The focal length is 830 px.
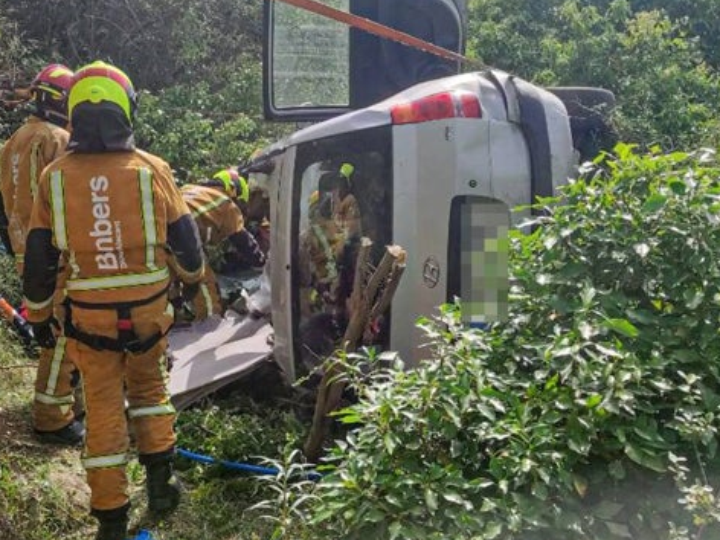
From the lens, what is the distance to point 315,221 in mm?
4359

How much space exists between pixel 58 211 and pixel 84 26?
6.39m

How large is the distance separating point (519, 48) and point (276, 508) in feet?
24.1

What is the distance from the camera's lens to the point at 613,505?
92.4 inches

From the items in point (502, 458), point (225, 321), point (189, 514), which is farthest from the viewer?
point (225, 321)

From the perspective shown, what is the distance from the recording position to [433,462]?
100 inches

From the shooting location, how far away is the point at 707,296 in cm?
267

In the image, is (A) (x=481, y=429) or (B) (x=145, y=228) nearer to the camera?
(A) (x=481, y=429)

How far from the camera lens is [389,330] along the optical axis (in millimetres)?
3852

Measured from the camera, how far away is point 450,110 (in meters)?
3.70

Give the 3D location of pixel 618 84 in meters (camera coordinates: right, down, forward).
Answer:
(2.53, -1.82, 8.21)

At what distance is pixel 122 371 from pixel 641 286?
2.13 m

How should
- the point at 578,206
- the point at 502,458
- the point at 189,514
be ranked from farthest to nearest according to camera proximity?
the point at 189,514, the point at 578,206, the point at 502,458

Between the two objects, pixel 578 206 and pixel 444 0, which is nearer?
pixel 578 206

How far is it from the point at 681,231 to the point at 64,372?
9.89ft

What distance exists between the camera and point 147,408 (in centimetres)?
360

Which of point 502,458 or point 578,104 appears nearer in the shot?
point 502,458

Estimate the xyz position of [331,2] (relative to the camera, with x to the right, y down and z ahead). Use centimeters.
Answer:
(-19, -176, 546)

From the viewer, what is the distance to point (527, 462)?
2337 mm

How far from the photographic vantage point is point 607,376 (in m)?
2.44

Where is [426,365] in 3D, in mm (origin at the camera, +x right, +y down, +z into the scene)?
(219, 316, 2767)

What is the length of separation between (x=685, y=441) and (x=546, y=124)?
1.77 m

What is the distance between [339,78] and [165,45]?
4.50 m
